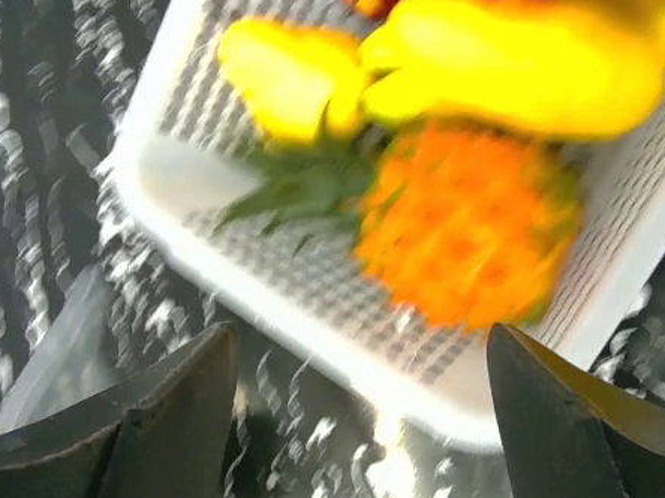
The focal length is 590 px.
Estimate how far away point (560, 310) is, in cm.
27.5
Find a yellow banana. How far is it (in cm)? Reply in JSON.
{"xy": [527, 62], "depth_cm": 23.3}
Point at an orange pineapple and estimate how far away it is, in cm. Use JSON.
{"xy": [468, 228], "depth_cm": 25.0}
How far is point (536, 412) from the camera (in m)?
0.109
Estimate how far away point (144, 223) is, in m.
0.314
